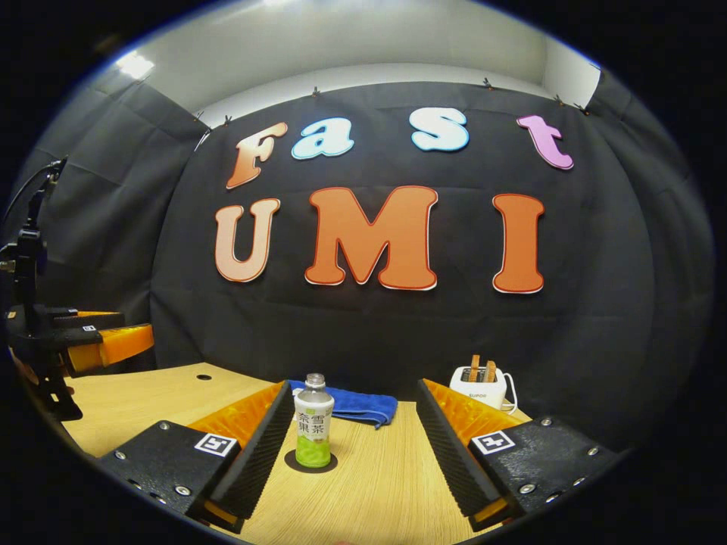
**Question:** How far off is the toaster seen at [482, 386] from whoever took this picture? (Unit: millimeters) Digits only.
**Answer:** 373

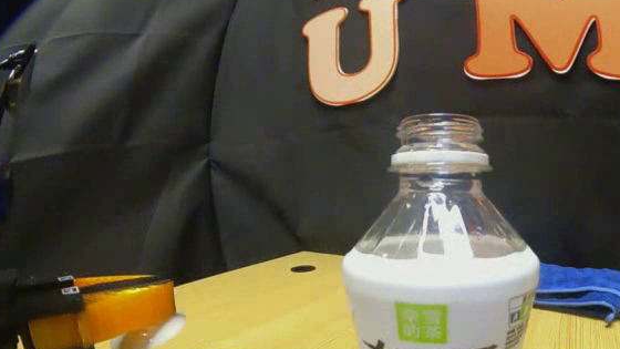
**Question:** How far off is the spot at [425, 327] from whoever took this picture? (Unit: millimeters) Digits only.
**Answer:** 73

